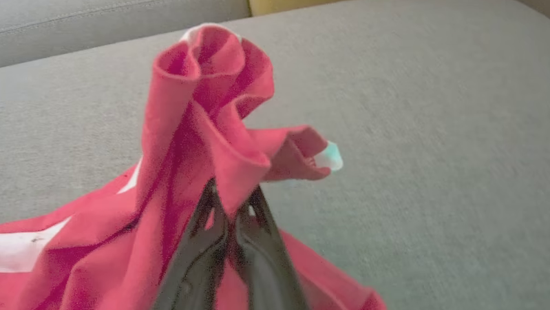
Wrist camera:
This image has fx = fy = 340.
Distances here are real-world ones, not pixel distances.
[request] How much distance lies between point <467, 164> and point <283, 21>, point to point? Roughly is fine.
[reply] 23 centimetres
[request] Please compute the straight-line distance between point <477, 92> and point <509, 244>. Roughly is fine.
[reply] 13 centimetres
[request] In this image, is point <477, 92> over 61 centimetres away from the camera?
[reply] no
